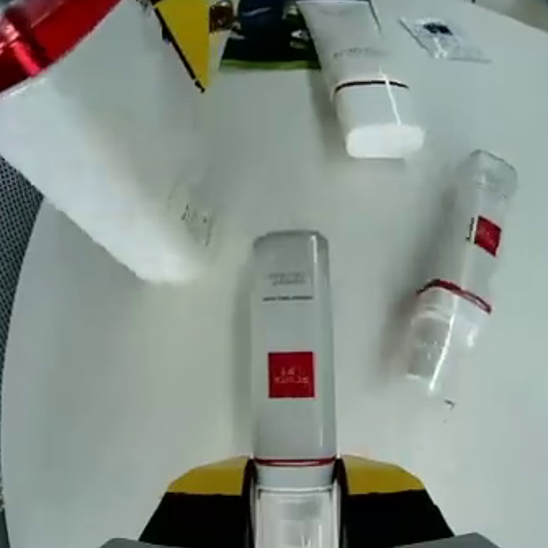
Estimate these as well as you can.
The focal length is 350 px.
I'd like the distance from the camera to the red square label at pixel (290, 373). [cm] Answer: 10.5cm
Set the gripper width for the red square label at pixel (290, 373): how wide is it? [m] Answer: 0.014m
